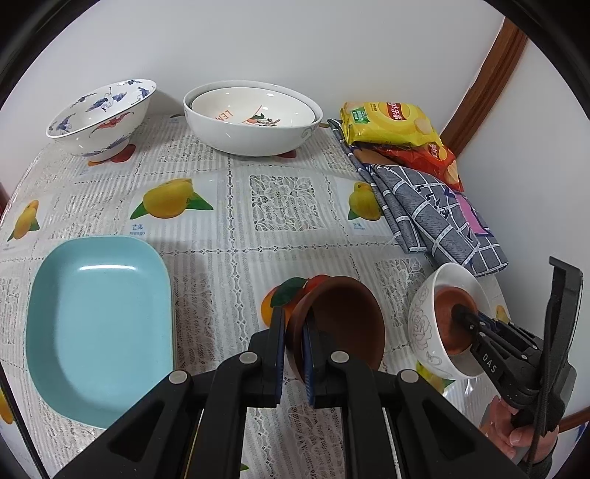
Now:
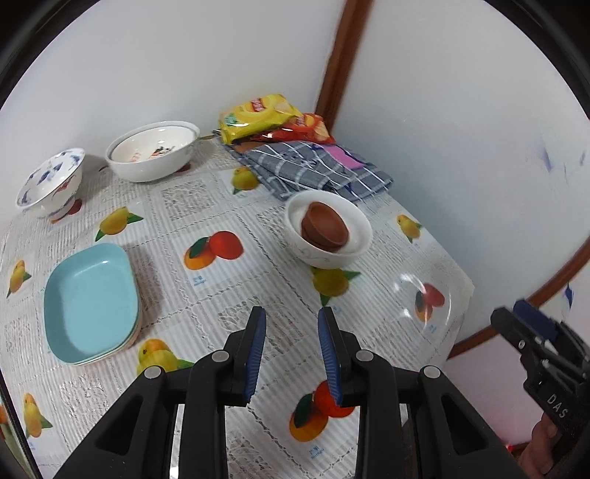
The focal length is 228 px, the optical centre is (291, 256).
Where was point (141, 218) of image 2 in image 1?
[209, 207]
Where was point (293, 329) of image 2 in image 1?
hidden
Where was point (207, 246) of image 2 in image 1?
[300, 294]
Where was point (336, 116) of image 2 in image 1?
[460, 155]
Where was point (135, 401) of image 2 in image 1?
on the gripper
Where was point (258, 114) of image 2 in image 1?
[394, 122]
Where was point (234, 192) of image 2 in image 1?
[350, 217]
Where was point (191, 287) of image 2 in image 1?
hidden
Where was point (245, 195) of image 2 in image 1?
[363, 227]
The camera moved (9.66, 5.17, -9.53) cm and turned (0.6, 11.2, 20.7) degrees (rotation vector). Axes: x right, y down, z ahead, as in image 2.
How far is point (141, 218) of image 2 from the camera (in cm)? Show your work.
In image 1: (209, 207)
Lens distortion: too large to triangulate
Estimated depth ≈ 29.5 cm
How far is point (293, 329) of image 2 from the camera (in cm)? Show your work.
In image 1: hidden, so can't triangulate
Estimated depth ≈ 25.1 cm
